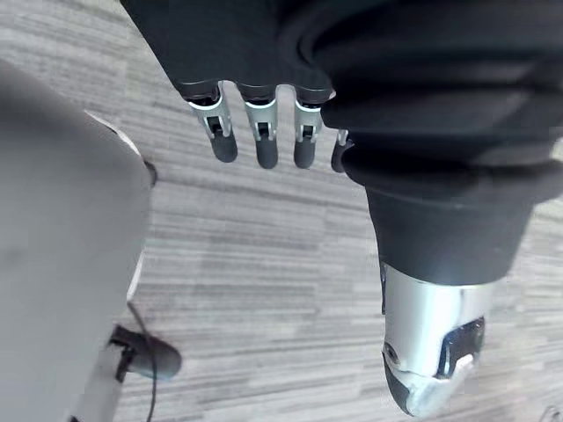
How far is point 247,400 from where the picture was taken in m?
0.691

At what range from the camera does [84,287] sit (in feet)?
0.454

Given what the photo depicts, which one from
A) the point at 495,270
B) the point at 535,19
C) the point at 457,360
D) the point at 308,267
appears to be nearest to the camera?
the point at 535,19

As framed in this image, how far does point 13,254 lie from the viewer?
104mm

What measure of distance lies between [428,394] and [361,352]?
831mm

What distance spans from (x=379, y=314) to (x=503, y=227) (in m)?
0.902

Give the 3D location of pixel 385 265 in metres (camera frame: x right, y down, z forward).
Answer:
(0.037, 0.018, 0.104)

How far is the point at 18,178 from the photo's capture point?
0.320ft

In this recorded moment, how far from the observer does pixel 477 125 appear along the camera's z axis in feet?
0.169

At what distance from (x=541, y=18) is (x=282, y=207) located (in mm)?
652

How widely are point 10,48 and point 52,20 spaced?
0.086m

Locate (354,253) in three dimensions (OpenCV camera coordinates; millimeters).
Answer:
(194, 108, 812)

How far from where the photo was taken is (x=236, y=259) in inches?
25.63

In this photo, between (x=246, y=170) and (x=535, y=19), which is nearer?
(x=535, y=19)

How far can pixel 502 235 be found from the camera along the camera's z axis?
0.068 m

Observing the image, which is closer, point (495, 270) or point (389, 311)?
point (495, 270)

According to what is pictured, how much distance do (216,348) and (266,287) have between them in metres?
0.187

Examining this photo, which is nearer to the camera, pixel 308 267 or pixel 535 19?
pixel 535 19

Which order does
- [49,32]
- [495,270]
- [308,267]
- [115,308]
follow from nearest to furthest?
[495,270] → [115,308] → [49,32] → [308,267]

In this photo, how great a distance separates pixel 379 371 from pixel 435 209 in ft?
3.322

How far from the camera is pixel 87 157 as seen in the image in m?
0.125

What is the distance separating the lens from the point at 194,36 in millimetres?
74

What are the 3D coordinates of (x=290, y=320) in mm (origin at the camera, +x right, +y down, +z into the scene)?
(1, 281, 731)
